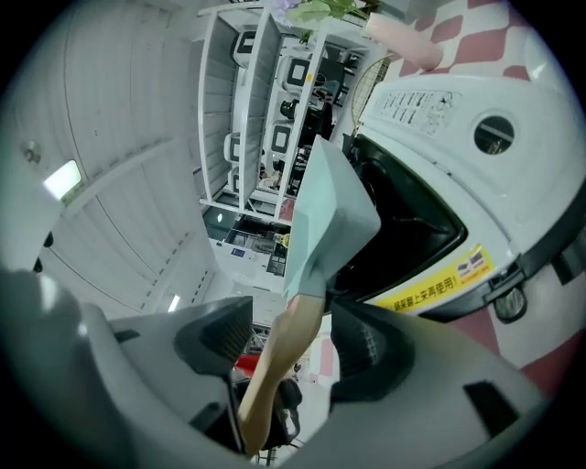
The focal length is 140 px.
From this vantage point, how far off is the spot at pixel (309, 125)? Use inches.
approx. 62.5 in

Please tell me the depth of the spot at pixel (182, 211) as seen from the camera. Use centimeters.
approx. 238.0 cm

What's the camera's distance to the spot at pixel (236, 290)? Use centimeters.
approx. 398.5 cm

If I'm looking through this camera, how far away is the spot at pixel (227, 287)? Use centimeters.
approx. 403.2 cm

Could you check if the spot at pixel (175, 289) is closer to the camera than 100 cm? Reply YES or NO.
NO

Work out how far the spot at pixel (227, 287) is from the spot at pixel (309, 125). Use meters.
approx. 4.606 m

